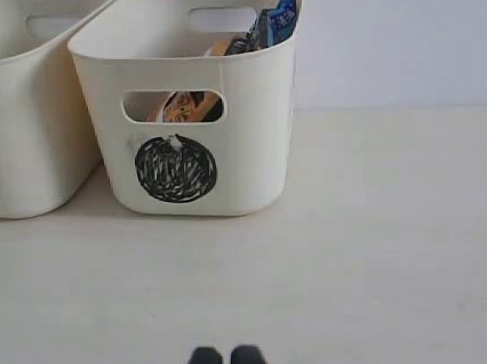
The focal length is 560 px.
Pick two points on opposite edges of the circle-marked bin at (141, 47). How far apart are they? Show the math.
Physical span ≈ 16.1 cm
Edge pixels: (87, 100), (292, 100)
Span in the image = 292 - 87 = 205 px
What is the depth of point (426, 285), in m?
0.397
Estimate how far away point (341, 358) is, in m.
0.348
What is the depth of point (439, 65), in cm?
62.2
